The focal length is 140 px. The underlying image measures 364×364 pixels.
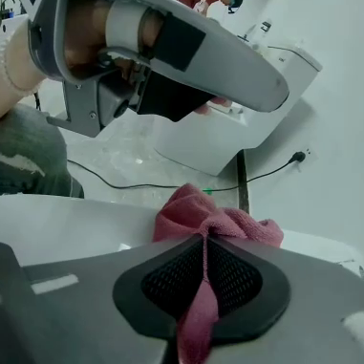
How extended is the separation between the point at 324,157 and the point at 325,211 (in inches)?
6.83

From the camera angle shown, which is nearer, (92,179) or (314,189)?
(314,189)

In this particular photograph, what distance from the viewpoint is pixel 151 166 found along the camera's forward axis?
0.770 meters

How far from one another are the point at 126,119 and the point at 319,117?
3.399 ft

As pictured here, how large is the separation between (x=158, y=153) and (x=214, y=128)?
37.4 centimetres

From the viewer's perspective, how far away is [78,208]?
0.132m

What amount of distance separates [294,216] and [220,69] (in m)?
0.512

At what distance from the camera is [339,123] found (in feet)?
0.852

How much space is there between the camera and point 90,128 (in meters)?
0.120

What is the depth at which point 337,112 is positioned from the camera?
0.266m

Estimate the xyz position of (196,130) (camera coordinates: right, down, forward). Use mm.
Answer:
(57, -218, 584)

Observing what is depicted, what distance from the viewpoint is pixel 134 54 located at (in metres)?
0.069

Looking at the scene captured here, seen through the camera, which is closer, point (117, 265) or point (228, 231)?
point (117, 265)

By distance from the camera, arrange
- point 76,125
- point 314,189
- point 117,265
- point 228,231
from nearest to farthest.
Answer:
point 117,265
point 228,231
point 76,125
point 314,189

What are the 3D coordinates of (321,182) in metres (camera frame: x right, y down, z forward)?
(0.411, 0.015, 0.313)

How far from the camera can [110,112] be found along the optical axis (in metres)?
0.111

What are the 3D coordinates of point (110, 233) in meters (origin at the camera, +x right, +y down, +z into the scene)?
(-0.065, 0.047, 0.126)

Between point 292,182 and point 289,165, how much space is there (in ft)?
0.262

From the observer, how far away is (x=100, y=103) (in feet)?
0.350

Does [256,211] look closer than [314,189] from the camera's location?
No

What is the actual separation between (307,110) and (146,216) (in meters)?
0.677

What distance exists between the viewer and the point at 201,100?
113 mm

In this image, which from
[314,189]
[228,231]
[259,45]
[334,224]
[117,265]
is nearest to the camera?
[117,265]
